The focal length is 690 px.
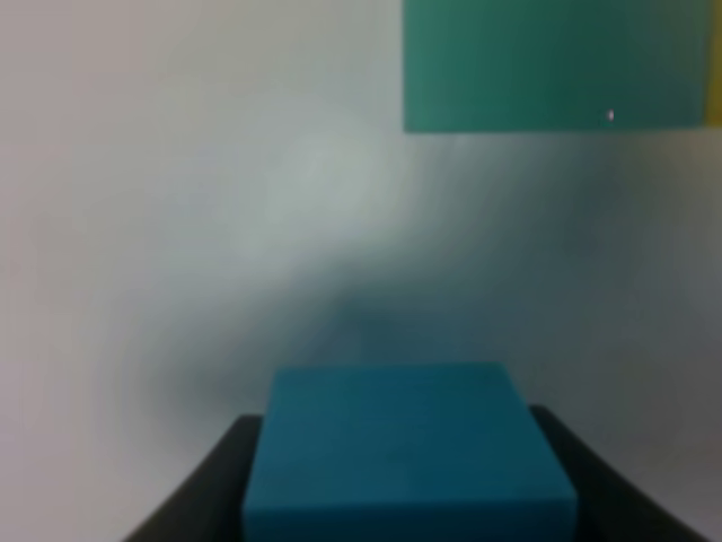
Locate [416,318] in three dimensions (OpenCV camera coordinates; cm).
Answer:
(1.1, 1.0, 14.7)

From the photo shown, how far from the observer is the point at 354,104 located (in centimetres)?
13.9

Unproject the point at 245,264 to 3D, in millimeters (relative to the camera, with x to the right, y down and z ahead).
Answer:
(-26, -2, 149)

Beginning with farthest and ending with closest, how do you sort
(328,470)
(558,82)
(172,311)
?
(172,311)
(558,82)
(328,470)

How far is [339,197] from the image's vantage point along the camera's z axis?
14.4cm

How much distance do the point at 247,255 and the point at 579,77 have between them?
0.076 m

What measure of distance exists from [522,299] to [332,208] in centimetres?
4.4

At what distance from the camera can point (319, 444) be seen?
10.2 cm

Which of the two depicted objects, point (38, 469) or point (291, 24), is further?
point (38, 469)

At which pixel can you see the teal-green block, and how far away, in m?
(553,62), 0.131 m

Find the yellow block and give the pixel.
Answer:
(716, 62)

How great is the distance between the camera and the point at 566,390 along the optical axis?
147mm

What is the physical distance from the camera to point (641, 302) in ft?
0.465

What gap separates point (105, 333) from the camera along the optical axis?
0.509 ft

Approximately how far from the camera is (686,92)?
0.427 feet

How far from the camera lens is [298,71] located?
138 mm

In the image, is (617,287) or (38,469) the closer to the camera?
(617,287)

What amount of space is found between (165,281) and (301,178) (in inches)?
1.50

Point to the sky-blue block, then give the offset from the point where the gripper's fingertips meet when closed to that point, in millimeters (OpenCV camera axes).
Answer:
[408, 453], offset (4, -4, -21)

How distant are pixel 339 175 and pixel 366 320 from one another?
0.032m
